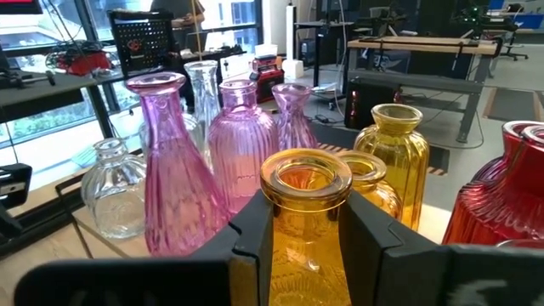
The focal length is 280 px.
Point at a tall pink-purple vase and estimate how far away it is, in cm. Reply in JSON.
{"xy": [242, 136], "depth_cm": 22.5}
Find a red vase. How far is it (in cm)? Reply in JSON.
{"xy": [497, 215], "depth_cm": 12.9}
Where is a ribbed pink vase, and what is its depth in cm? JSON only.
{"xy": [291, 93], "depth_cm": 25.9}
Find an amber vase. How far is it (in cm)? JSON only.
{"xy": [304, 174], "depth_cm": 10.4}
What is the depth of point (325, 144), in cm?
252.1
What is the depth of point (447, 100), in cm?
307.0
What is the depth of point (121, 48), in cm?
185.1
